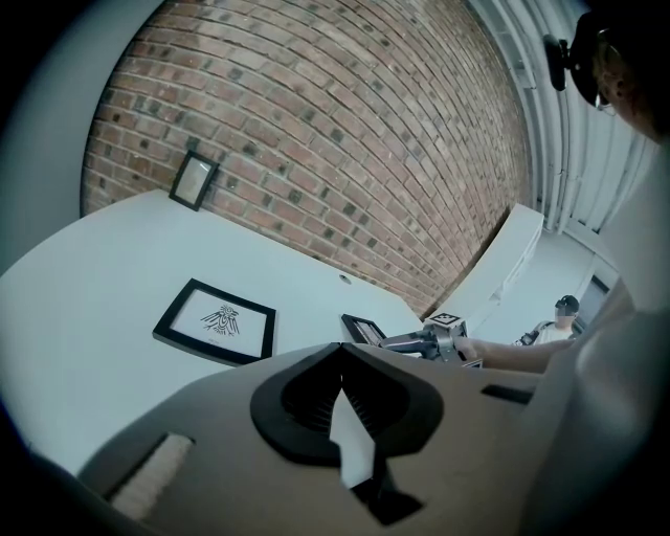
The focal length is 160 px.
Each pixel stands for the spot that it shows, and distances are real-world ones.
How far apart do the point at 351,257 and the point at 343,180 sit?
0.301 meters

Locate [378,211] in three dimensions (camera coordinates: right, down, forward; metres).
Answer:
(0.160, -0.212, 0.577)

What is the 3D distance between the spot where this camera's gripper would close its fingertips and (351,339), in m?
0.244

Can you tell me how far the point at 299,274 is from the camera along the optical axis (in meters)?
0.428

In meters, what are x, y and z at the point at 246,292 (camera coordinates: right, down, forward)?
(-0.162, 0.046, 0.261)

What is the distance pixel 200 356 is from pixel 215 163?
1.492 ft

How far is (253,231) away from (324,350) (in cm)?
48.2

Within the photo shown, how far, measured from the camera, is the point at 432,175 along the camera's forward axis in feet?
1.804

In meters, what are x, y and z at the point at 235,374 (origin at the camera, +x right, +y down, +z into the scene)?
(-0.050, 0.053, 0.062)

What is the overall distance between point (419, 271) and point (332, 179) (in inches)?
27.97

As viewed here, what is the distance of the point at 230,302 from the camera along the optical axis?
214 mm

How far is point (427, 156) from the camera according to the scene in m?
0.498

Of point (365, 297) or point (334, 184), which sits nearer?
point (334, 184)

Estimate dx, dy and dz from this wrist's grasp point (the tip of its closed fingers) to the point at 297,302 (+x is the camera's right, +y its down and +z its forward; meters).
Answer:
(-0.091, 0.021, 0.219)

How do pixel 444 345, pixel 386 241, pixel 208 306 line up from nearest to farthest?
pixel 208 306, pixel 444 345, pixel 386 241

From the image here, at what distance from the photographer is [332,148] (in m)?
0.409

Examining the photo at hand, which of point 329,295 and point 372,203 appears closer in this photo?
point 329,295

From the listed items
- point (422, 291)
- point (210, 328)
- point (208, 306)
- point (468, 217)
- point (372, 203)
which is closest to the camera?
point (210, 328)

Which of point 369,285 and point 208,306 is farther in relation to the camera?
point 369,285

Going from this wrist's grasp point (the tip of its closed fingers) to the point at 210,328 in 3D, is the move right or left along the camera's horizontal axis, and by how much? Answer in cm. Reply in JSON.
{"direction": "left", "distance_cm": 16.7}

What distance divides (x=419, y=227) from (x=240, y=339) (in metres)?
0.772

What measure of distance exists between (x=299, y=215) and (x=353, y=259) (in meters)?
0.288

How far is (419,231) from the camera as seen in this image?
69.6 cm

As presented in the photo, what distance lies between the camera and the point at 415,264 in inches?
32.17

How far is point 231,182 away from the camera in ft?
1.233

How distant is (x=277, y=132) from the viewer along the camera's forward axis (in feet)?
1.123

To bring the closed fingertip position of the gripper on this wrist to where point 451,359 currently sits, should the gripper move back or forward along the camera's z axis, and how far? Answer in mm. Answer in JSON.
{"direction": "forward", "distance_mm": 87}
